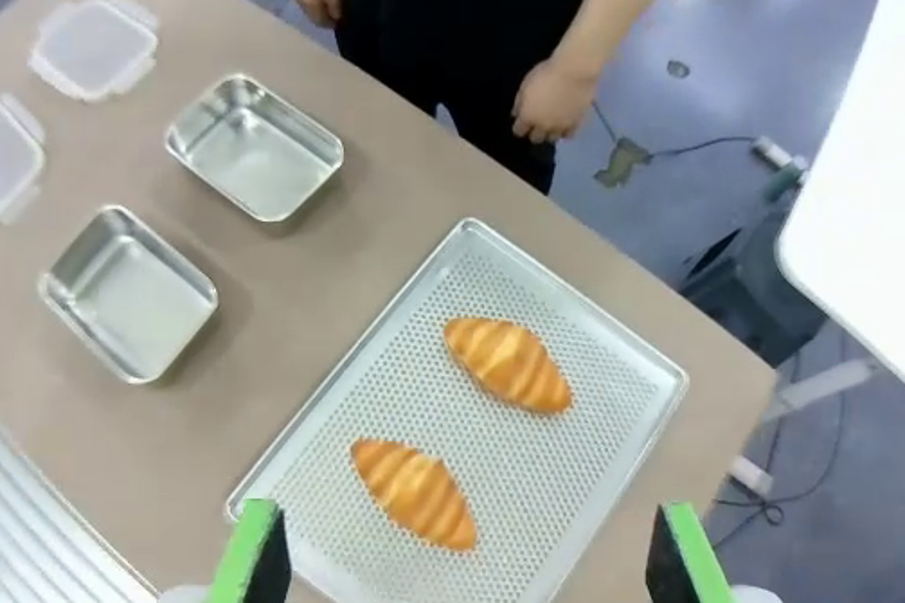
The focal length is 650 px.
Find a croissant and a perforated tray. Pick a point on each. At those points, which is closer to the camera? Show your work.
Croissant: at (411, 483), depth ~ 57.5 cm
Perforated tray: at (542, 481), depth ~ 63.9 cm
Compare the depths: 57.5 < 63.9
Answer: croissant
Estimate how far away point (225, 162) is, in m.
0.70
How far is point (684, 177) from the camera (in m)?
1.88
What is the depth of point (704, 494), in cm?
66.2
